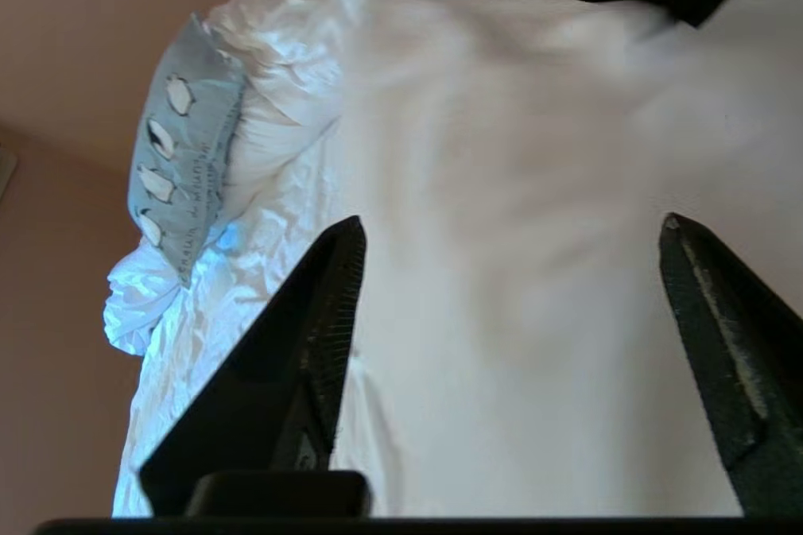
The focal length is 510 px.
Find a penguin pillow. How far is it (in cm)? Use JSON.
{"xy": [193, 102], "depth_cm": 108.0}
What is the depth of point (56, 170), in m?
2.482
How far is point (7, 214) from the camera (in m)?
2.242
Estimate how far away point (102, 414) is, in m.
2.111
